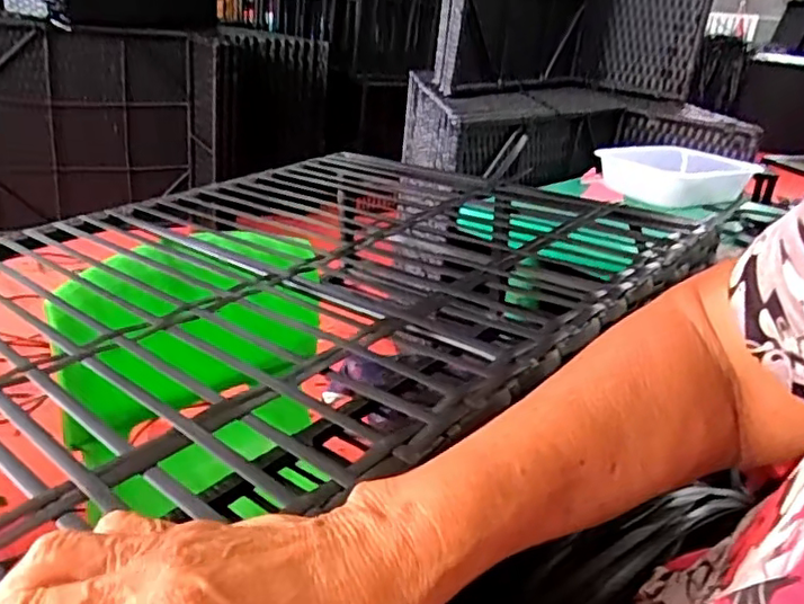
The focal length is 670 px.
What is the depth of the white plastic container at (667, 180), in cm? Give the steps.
Endpoints: (601, 170), (760, 170)
True size ≈ 31.0 cm
Size in pixels = 760 - 601 = 159 px
Depth = focal length × true size / size in pixels = 670 × 31.0 / 159 = 130.6 cm
